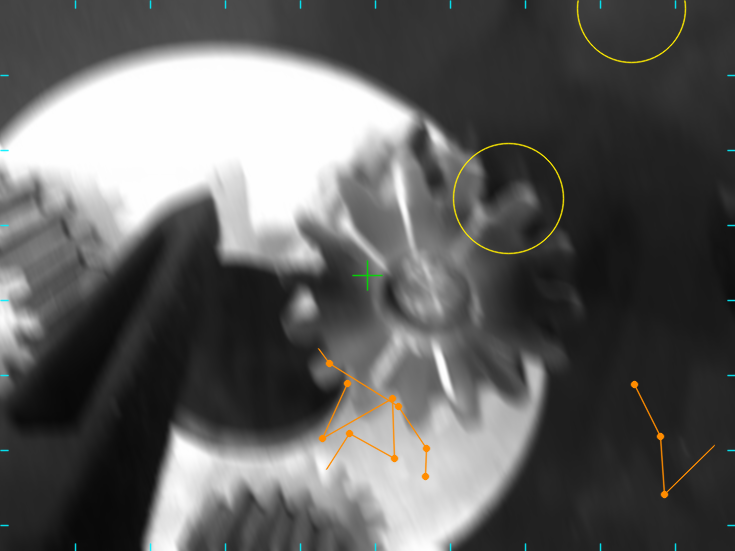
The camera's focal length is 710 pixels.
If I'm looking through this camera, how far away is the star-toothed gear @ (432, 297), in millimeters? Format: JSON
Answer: {"answer_mm": 109}
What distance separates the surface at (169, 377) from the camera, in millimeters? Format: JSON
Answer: {"answer_mm": 100}
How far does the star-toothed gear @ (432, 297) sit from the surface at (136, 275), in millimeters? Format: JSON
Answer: {"answer_mm": 44}
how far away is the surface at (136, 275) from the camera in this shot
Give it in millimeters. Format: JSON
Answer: {"answer_mm": 103}
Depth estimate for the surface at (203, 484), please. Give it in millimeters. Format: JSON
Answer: {"answer_mm": 174}
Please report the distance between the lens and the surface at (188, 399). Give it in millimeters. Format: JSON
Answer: {"answer_mm": 171}
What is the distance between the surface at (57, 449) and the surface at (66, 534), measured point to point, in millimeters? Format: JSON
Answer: {"answer_mm": 10}
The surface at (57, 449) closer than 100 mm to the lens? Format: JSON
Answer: {"answer": true}
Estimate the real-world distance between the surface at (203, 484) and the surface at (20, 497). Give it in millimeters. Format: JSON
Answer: {"answer_mm": 105}
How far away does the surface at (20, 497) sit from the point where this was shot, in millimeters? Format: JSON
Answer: {"answer_mm": 72}
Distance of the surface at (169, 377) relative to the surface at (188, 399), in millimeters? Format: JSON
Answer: {"answer_mm": 75}
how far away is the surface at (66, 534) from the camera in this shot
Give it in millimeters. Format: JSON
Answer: {"answer_mm": 71}
